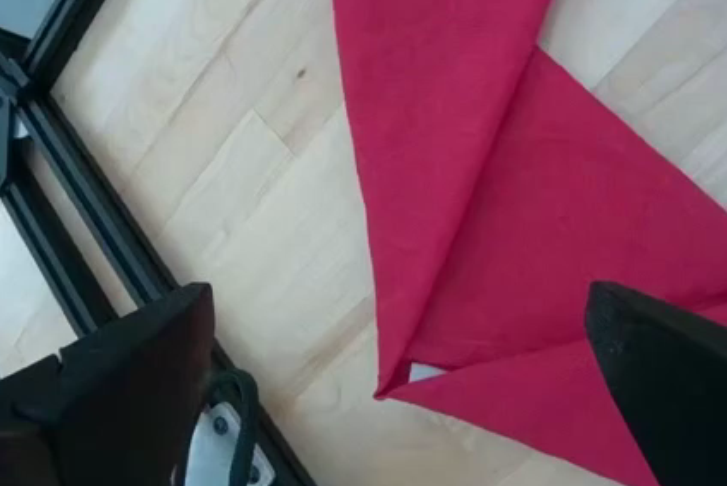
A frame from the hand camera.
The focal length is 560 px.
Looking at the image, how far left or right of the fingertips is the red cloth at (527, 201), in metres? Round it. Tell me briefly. My estimate is 0.07 meters to the right.
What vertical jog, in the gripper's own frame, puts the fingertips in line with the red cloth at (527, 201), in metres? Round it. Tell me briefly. Move 0.02 meters down.
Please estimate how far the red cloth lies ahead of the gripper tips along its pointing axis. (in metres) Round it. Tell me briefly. Estimated 0.14 meters.
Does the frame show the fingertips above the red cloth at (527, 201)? No.
